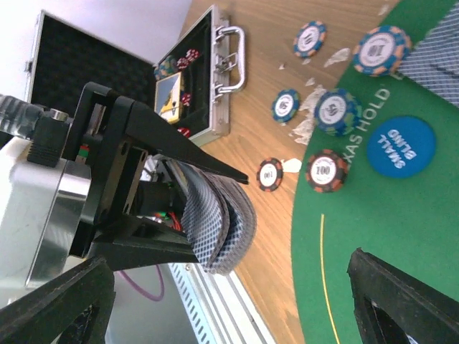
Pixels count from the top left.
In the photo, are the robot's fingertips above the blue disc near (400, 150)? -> no
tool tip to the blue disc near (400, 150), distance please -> 7.2 inches
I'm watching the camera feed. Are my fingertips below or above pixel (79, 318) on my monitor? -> above
